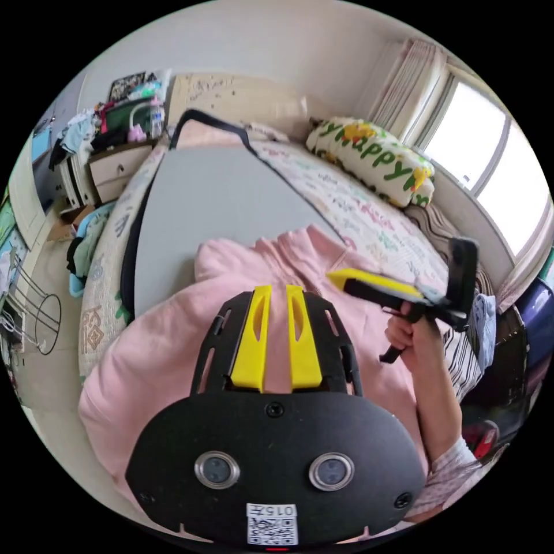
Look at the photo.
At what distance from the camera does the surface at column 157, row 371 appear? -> approx. 13.3 cm
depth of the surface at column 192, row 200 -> approx. 34.2 cm
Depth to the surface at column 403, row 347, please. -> approx. 17.4 cm
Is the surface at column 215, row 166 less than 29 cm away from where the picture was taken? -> no
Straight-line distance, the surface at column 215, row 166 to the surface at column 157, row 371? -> approx. 67.1 cm
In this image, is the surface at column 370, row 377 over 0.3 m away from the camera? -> no
